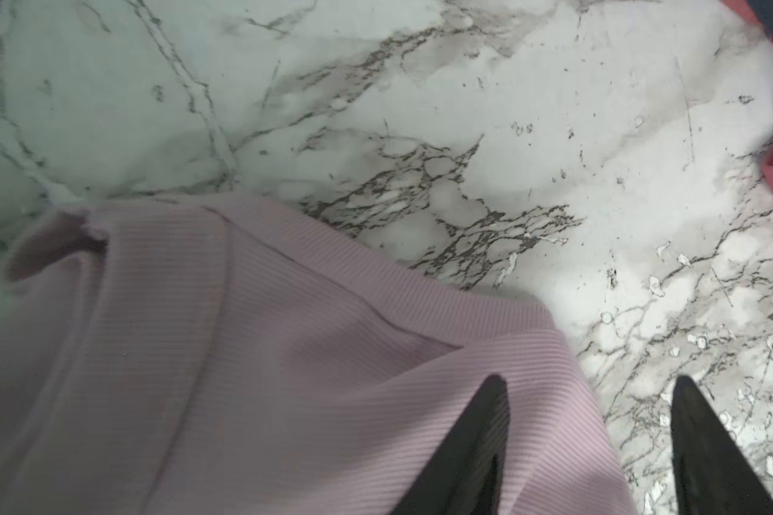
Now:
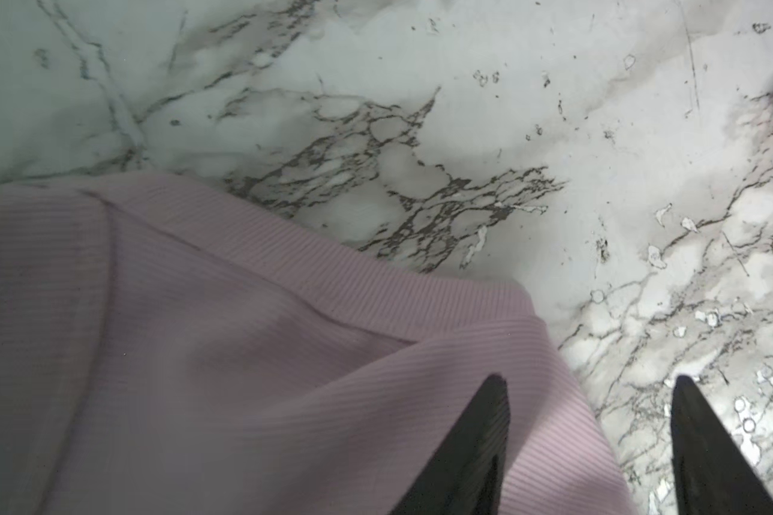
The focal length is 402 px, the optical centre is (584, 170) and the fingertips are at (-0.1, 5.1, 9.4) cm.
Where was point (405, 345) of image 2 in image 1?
[452, 349]
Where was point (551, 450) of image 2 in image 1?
[568, 445]
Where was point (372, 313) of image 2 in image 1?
[425, 321]
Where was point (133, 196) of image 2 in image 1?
[241, 213]
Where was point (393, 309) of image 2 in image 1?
[442, 318]
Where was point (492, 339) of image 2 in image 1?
[521, 348]
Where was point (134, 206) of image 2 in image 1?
[243, 222]
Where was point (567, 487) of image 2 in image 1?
[580, 478]
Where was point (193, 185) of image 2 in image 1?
[281, 206]
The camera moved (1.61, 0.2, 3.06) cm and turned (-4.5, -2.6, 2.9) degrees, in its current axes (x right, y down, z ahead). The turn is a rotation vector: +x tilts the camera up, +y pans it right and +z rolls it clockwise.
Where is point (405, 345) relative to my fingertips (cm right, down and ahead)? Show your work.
Same point in image 1: (452, 349)
Lens distortion: small
With the camera's turn undone = (452, 349) rotated by (4.5, 2.6, -2.9) degrees = (484, 316)
Shift in x = 484 − 405 = 79 px
Pixels from centre = 484 − 584 = -100 px
Depth = (focal length × move right − pixels from centre × move ahead) / shift = (402 × 1.61 − (-100) × 3.06) / 79 = (647.22 − (-306)) / 79 = 953.22 / 79 = 12.1 cm
Right of the camera ≈ -5.4 cm
Down from the camera ≈ 4.9 cm
From the fingertips = (right, down, depth) − fingertips = (-5.4, 4.9, 12.1) − (-0.1, 5.1, 9.4) = (-5.3, -0.2, 2.7) cm
Between the fingers? no
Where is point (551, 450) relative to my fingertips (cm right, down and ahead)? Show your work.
Same point in image 1: (568, 445)
Lens distortion: small
With the camera's turn undone = (568, 445) rotated by (4.5, 2.6, -2.9) degrees = (599, 401)
Shift in y = 401 − 450 = -49 px
Pixels from centre = 401 − 170 = 231 px
Depth = (focal length × move down − pixels from centre × move ahead) / shift = (402 × 0.2 − 231 × 3.06) / (-49) = (80.4 − 706.86) / (-49) = -626.46 / (-49) = 12.8 cm
Right of the camera ≈ -1.1 cm
Down from the camera ≈ 8.4 cm
From the fingertips = (right, down, depth) − fingertips = (-1.1, 8.4, 12.8) − (-0.1, 5.1, 9.4) = (-1.0, 3.3, 3.4) cm
Between the fingers? no
